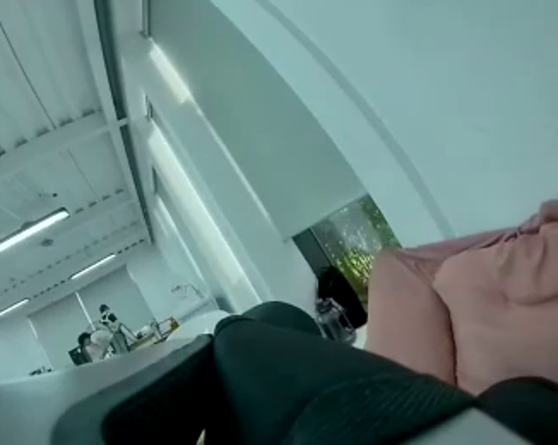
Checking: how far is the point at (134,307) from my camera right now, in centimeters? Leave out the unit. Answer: 413.8
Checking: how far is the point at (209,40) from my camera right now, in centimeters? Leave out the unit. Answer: 94.1
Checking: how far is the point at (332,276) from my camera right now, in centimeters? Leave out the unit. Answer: 137.0
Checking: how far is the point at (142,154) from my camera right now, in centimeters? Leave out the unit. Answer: 279.4
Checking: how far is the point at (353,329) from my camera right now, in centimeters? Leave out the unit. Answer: 118.3
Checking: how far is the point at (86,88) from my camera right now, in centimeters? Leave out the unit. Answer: 173.4
